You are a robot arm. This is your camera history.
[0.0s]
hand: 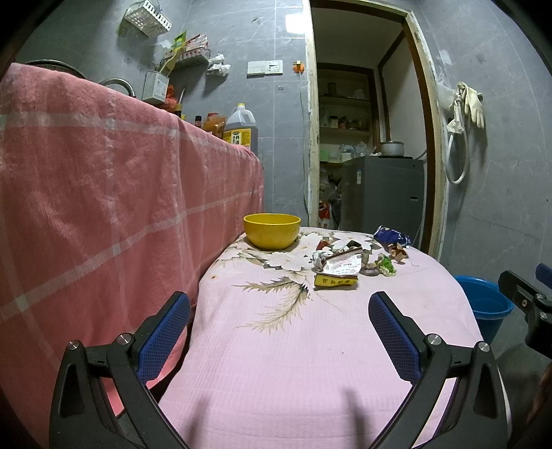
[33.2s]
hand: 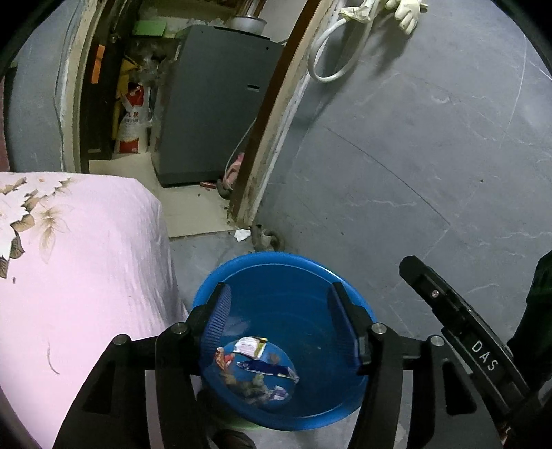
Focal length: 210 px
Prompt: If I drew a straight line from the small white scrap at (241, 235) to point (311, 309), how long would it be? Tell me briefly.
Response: 618 mm or so.

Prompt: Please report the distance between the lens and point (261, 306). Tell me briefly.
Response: The camera is 407 mm from point (261, 306).

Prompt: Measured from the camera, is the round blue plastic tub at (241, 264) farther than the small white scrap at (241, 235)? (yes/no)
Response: No.

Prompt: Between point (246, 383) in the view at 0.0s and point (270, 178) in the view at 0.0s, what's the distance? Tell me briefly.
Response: That's roughly 859 mm.

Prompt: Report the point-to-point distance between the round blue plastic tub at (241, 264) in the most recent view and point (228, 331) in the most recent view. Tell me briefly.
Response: Straight line: 198 mm.

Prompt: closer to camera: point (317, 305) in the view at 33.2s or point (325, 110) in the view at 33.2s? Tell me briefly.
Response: Point (317, 305) in the view at 33.2s is the nearer one.

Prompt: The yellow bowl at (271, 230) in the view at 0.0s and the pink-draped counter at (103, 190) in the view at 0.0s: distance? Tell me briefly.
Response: 357 mm or so.

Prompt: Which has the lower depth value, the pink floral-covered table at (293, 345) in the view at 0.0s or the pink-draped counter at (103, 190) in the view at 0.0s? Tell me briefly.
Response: Pretty sure it's the pink-draped counter.

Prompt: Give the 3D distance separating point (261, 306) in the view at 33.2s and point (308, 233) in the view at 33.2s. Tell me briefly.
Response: The distance is about 460 mm.

